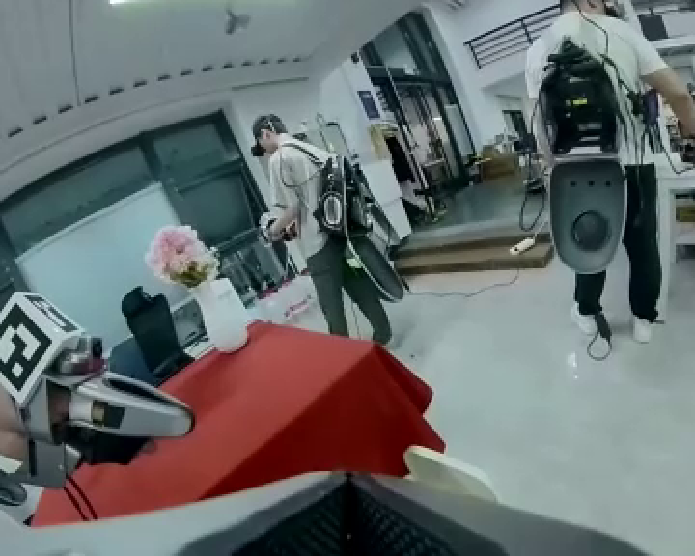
> Guess how far the spot at pixel (109, 147) is from the lens. (Unit: centimetres)
258.7
> How far away does the spot at pixel (327, 381) sit from the point where this was shot, in centimetres?
43.1
> Which has the larger depth value, the spot at pixel (582, 321) or the spot at pixel (271, 360)?
spot at pixel (582, 321)
> Has the spot at pixel (441, 174) got more than 770 cm of space between it and the camera?
no
> Quick check: how far is the spot at pixel (271, 360) from the spot at pixel (248, 421), in centimetres?
19.8
> How far back from the lens is the spot at pixel (248, 421), in centimetres?
40.7
> i need the depth for the spot at pixel (307, 466)
(Unit: centimetres)
36.7
